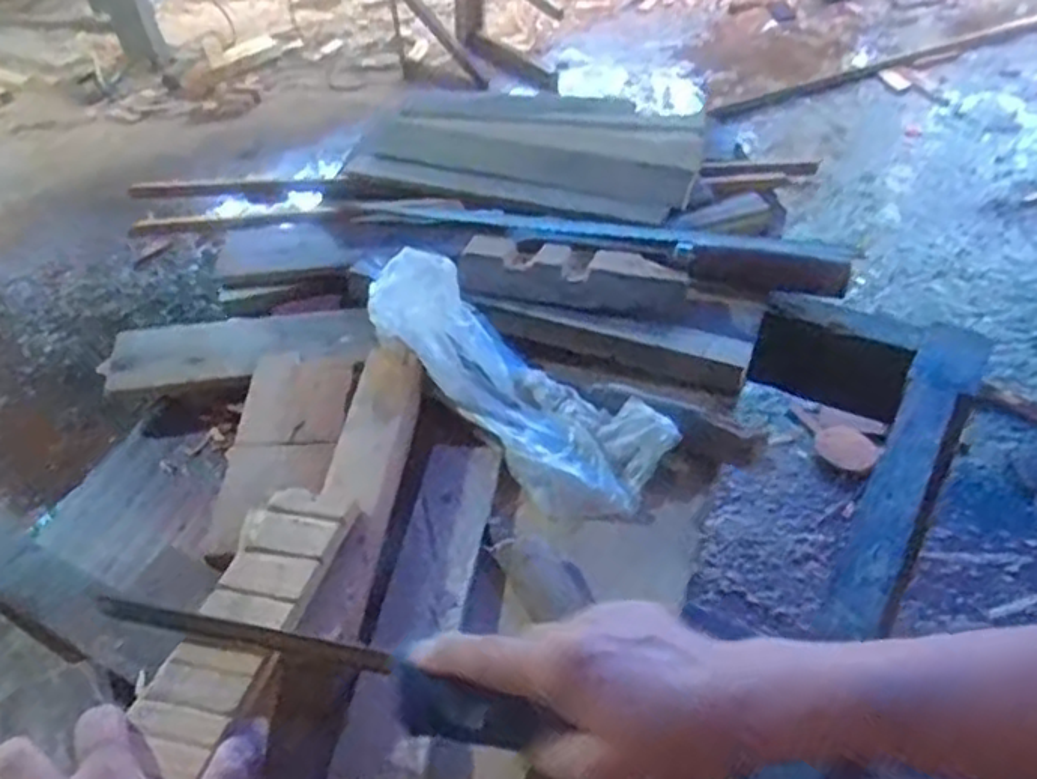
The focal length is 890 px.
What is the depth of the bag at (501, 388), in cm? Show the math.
Edges: (368, 292), (642, 492)
Real size: about 22.9 cm
Apparent size = sqrt((642 - 368)^2 + (492 - 292)^2) = 339 px
Depth = focal length * real size / apparent size = 890 * 22.9 / 339 = 60.1 cm
